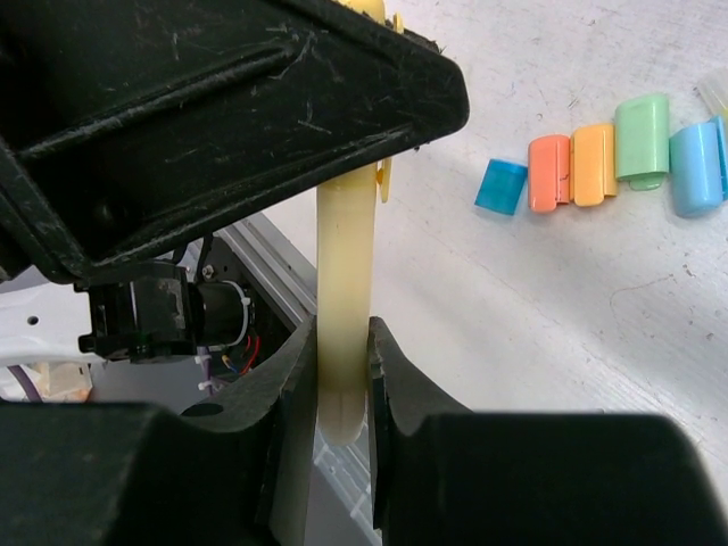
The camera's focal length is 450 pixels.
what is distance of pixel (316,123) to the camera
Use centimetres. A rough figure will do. ~8cm
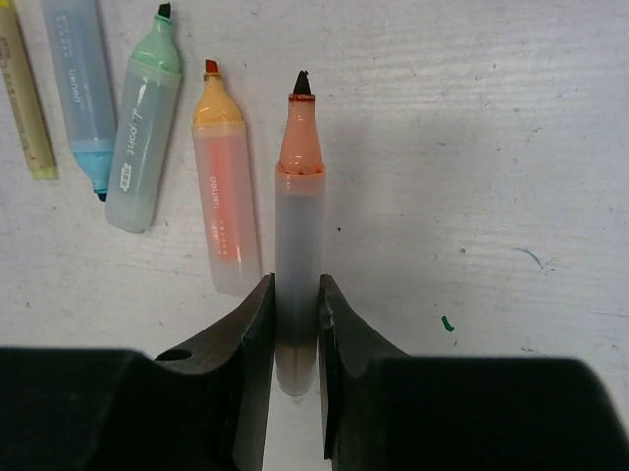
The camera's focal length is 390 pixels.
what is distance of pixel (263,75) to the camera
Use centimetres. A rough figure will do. ~17cm
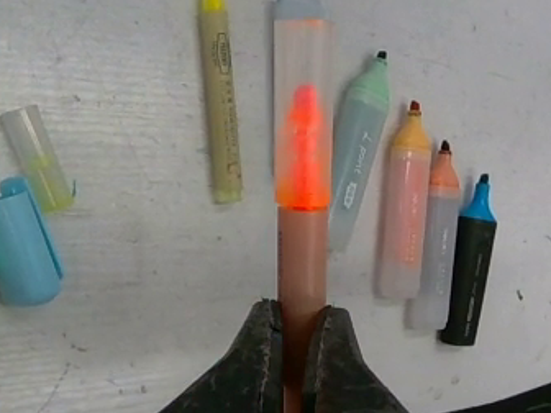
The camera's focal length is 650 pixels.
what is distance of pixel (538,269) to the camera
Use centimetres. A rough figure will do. ~41cm
